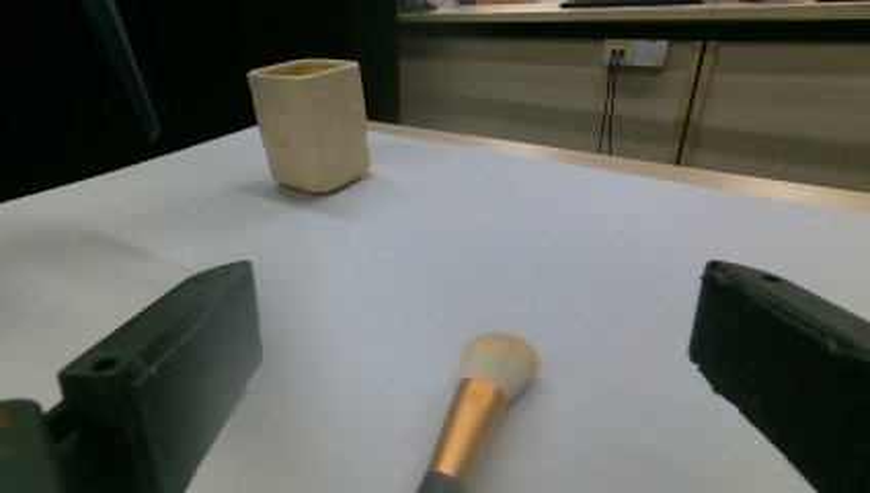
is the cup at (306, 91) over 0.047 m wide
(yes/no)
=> Yes.
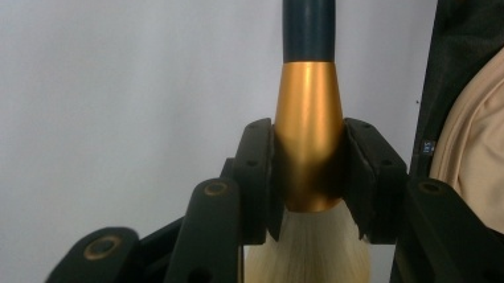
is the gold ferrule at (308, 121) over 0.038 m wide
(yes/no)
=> No.
